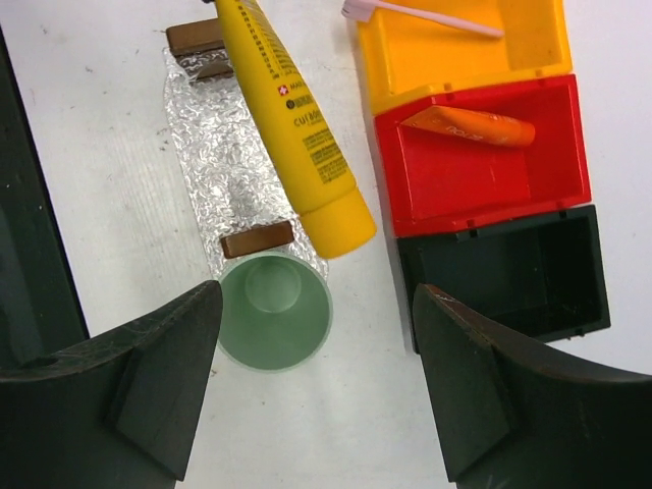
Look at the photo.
Operator: Horizontal alignment with the pale green cup at pixel (x=273, y=311) requires moving which way, left or right?
Robot: Left, I think.
Operator: Which way is the empty black bin at pixel (x=509, y=269), left or right of the gripper jaws?
Robot: Going by the photo, right.
Operator: how far do the fingers have to go forward to get to the pale green cup at pixel (x=273, y=311)
Robot: Around 13.0 centimeters forward.
